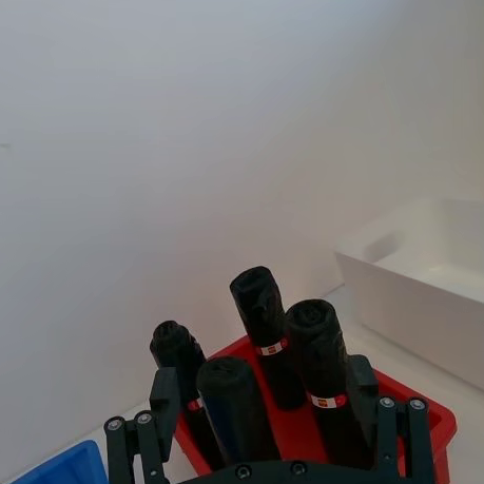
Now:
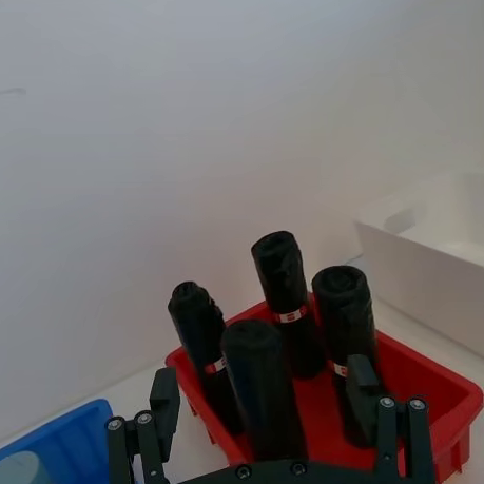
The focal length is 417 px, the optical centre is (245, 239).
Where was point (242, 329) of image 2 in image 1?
[216, 367]
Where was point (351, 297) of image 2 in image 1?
[321, 331]
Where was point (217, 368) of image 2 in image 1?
[200, 405]
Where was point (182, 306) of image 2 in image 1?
[163, 345]
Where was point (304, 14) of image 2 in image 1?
[274, 58]
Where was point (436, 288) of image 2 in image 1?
[412, 314]
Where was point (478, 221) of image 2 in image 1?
[454, 245]
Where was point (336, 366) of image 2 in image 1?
[313, 398]
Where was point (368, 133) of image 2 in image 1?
[344, 165]
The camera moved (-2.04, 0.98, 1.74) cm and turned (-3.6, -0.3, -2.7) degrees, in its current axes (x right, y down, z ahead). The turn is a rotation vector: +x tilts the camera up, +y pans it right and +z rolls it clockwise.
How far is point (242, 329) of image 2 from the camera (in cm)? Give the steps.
Same point in image 1: (216, 367)
Lens distortion: small
With the camera's turn undone = (216, 367) rotated by (3.6, 0.3, 2.7) degrees = (213, 337)
Shift in x = 213 - 242 = -29 px
Pixels from centre = 213 - 245 = -32 px
Depth = (focal length * move right - pixels from centre * move ahead) / shift = (417 * (-2.04) - (-32) * 1.74) / (-29) = (-850.68 - (-55.68)) / (-29) = -795 / (-29) = 27.4 cm
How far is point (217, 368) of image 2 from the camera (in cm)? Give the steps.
Same point in image 1: (200, 405)
Lens distortion: small
With the camera's turn undone = (200, 405) rotated by (3.6, 0.3, 2.7) degrees = (196, 373)
Shift in x = 196 - 217 = -21 px
Pixels from centre = 196 - 245 = -49 px
Depth = (focal length * move right - pixels from centre * move ahead) / shift = (417 * (-2.04) - (-49) * 1.74) / (-21) = (-850.68 - (-85.26)) / (-21) = -765.42 / (-21) = 36.4 cm
